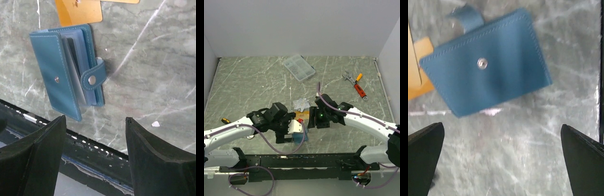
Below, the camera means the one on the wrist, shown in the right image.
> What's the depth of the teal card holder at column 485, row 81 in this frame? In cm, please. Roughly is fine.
~20 cm
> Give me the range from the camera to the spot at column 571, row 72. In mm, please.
~208 mm
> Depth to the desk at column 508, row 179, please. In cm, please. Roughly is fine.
~24 cm
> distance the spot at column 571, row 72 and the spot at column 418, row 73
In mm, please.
~165 mm
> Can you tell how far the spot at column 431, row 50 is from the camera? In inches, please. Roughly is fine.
~9 in
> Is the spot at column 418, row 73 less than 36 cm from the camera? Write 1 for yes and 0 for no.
1
